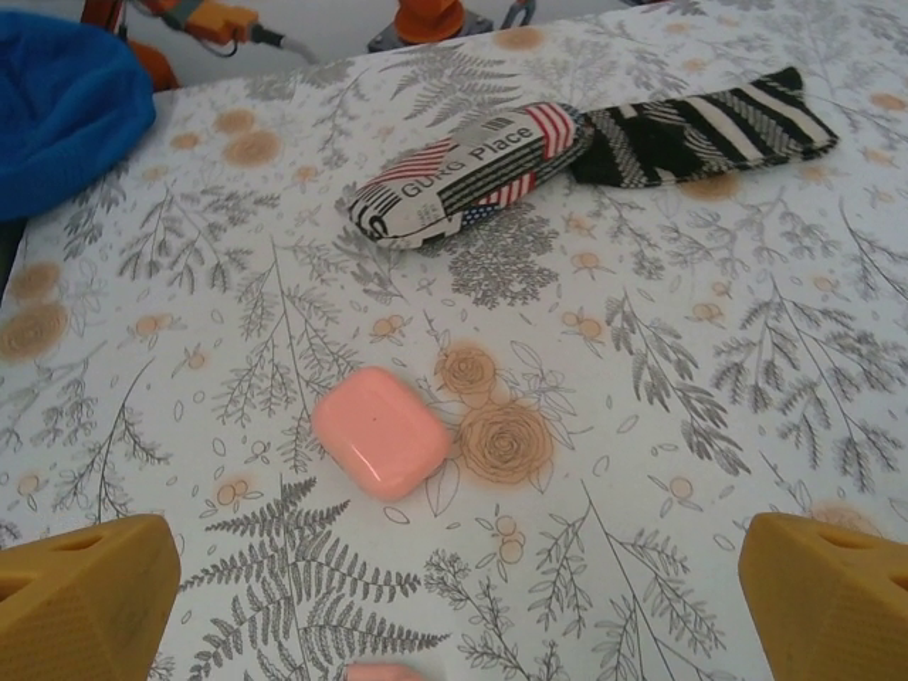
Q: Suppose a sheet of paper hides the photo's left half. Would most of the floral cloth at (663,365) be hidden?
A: no
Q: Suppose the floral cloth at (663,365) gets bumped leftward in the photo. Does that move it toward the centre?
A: yes
